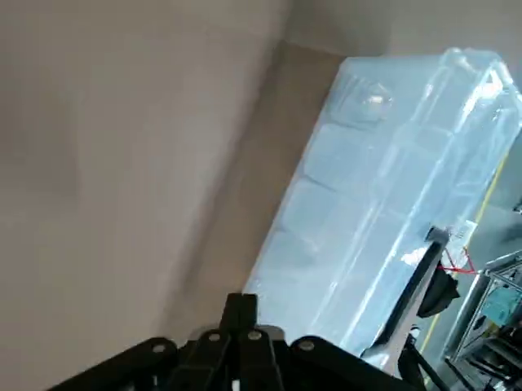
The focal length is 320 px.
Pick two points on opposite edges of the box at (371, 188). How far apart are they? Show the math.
Real span ≈ 16.0 cm
Opposite edges: (302, 158), (466, 230)
Span in the image = sqrt((466 - 302)^2 + (230 - 158)^2) = 179 px
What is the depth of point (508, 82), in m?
0.208
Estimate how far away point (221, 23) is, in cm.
21.8
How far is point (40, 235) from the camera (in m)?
0.211
